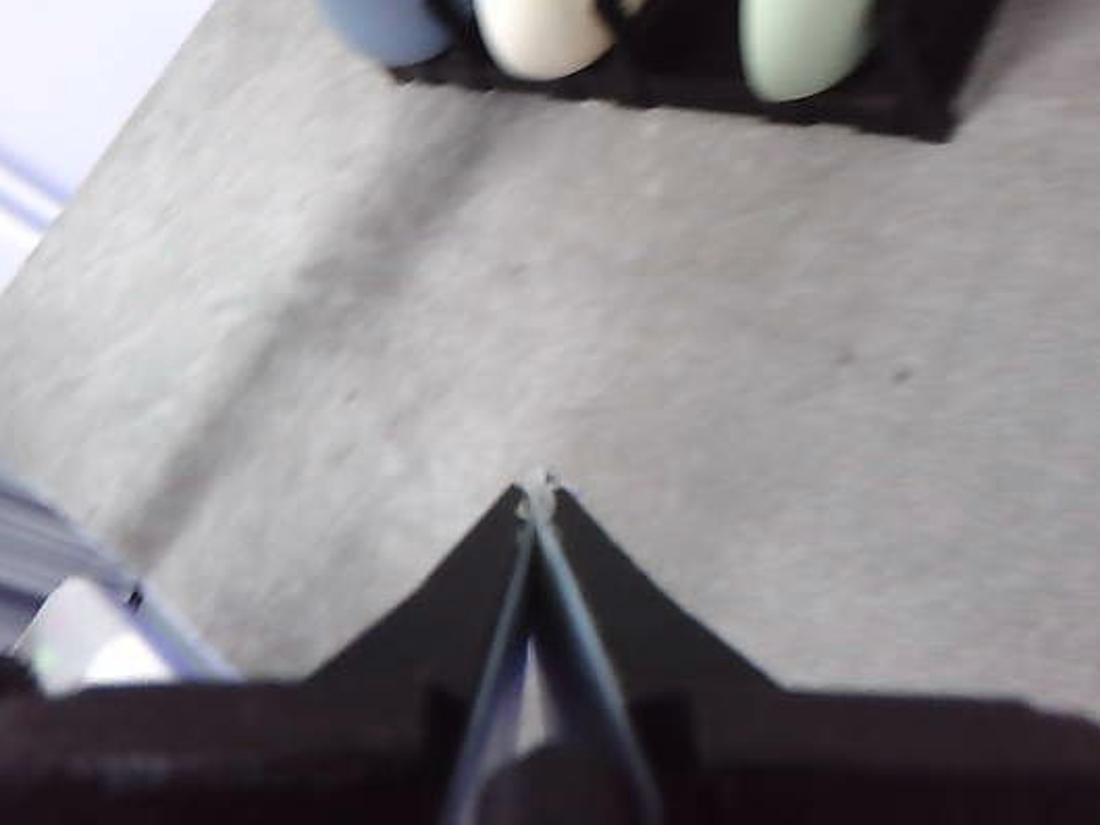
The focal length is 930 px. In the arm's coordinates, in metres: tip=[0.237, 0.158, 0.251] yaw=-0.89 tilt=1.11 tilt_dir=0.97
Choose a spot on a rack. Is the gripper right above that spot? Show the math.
Rack: at (697, 59)
Going straight down, the gripper lands at: (907, 815)
Gap right in the picture ≈ -0.021 m
Gap up in the picture ≈ 0.360 m
Picture right, in the arm's axes = (cos(yaw), sin(yaw)) = (cos(-0.89), sin(-0.89)) = (0.629, -0.777)
Picture up, in the arm's axes = (-sin(yaw), cos(yaw)) = (0.777, 0.629)
Move = gap right * picture right + gap up * picture up = -0.021 * (0.629, -0.777) + 0.360 * (0.777, 0.629) = (0.267, 0.243) m
Target = tip + move = (0.237, 0.158) + (0.267, 0.243) = (0.504, 0.401) m
Length of the move = sqrt(0.267^2 + 0.243^2) = 0.361 m
Lined up (within 0.02 m)? 0.361 >= 0.02, so no
